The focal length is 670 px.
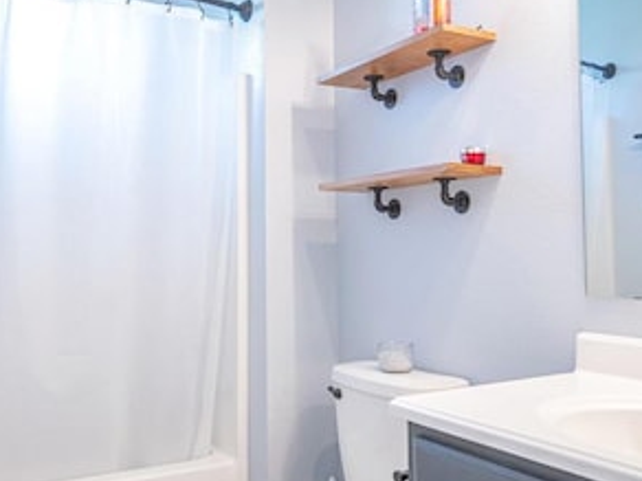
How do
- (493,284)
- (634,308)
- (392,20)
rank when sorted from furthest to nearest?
(392,20) > (493,284) > (634,308)

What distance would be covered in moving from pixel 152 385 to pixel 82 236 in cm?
56

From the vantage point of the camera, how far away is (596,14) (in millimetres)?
1496

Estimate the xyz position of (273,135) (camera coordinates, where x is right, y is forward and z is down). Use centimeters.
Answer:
(-16, 223, -35)

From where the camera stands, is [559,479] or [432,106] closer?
[559,479]

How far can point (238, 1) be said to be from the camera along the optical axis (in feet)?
7.80

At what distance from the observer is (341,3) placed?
229 cm

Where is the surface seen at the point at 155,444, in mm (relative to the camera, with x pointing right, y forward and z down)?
(-562, 2245, 685)

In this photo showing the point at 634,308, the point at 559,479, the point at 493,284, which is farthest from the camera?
the point at 493,284

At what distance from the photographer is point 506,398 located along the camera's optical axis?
1.28 metres

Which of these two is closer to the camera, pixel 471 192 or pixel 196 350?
pixel 471 192

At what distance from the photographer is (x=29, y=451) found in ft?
6.66

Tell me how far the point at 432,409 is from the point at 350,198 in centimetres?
115

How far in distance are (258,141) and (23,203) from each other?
2.56 ft

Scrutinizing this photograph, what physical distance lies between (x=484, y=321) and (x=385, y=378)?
0.96 feet

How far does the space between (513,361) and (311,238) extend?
83cm

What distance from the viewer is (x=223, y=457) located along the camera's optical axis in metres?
2.32

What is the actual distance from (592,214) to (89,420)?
1.59 m

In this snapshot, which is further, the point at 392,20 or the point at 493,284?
the point at 392,20

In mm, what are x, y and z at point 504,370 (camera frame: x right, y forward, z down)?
(447, 1714, 318)

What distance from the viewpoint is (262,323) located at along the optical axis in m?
2.22

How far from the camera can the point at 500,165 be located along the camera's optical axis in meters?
1.72

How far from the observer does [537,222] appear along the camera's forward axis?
5.37 ft
